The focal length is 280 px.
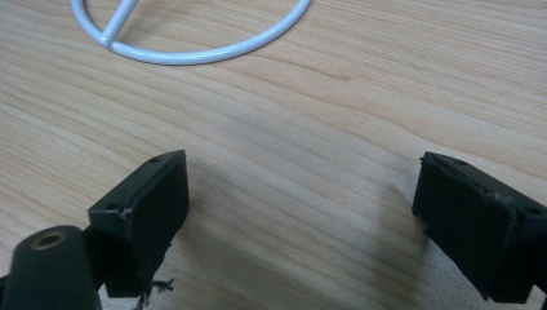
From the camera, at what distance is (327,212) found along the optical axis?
0.136m

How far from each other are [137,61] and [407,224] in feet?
0.582

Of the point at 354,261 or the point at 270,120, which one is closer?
the point at 354,261

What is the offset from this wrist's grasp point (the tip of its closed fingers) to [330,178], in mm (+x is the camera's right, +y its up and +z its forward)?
(20, -6, 29)

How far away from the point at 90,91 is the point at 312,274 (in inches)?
6.57

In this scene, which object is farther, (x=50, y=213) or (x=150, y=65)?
(x=150, y=65)

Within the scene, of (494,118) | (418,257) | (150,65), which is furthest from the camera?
(150,65)

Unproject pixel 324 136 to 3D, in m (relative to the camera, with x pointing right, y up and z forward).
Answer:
(0.027, 0.010, 0.149)

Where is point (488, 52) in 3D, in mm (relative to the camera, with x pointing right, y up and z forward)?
(126, 60, 163)

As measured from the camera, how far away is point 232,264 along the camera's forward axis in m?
0.131

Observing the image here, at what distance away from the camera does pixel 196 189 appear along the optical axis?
0.463 ft

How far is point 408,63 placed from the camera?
163 millimetres

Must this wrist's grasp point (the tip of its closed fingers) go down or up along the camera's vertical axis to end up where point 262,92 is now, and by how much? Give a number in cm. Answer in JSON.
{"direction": "up", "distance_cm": 4.2}

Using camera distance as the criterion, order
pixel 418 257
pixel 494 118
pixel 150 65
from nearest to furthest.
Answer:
pixel 418 257 → pixel 494 118 → pixel 150 65

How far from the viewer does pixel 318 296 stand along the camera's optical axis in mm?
126

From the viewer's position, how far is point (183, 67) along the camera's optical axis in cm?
17.1

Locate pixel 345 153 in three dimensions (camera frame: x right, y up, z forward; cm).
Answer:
(3.7, 0.1, 14.5)

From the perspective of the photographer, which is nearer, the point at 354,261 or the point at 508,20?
the point at 354,261

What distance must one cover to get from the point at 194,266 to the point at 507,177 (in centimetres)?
15.0

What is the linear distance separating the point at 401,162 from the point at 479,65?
0.262 feet

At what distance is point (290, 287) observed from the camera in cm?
12.7

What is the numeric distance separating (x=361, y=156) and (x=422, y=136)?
3.4 cm

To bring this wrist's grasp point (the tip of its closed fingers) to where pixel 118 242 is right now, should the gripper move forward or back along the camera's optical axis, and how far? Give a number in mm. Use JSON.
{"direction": "back", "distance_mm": 47}

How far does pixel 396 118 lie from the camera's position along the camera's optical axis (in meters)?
0.150

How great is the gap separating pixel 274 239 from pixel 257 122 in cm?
6.3

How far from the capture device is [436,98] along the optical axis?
0.504 feet

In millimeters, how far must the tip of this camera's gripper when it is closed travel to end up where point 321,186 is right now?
33
